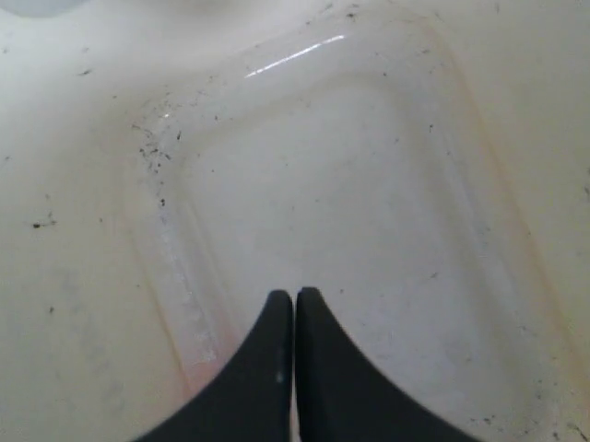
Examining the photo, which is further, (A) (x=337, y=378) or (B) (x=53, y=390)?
(B) (x=53, y=390)

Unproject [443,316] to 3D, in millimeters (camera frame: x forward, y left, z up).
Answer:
(205, -67, -52)

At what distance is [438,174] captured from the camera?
20.5cm

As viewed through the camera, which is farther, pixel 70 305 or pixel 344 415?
pixel 70 305

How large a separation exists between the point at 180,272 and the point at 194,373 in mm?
49

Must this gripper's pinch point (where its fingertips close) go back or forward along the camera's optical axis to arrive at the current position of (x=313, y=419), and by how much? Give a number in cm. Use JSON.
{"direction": "back", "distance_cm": 5.4}

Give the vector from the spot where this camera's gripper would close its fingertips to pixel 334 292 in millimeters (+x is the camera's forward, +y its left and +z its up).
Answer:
(90, -19, -11)

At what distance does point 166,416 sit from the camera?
21.7 cm

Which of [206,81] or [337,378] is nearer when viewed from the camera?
[337,378]

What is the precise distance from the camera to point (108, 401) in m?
0.222

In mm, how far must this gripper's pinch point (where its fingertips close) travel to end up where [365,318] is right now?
97

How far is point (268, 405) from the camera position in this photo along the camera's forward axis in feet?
0.222

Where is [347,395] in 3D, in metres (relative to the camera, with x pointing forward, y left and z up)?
(0.071, -0.008, -0.030)

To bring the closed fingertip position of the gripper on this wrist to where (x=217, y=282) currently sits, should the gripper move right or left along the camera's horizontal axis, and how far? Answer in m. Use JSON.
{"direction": "left", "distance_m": 0.036}

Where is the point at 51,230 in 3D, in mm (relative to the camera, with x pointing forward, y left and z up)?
(224, 118, -15)

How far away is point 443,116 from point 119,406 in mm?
205

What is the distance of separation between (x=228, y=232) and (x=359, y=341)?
0.079m

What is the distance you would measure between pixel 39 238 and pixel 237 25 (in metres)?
0.141

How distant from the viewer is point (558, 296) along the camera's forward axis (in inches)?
7.75

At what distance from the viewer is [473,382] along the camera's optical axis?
204mm

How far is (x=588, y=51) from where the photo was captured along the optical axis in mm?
186

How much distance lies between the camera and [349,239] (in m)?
0.209

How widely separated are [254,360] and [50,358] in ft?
0.622

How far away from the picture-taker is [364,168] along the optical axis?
208 millimetres

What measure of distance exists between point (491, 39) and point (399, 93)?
0.140 ft
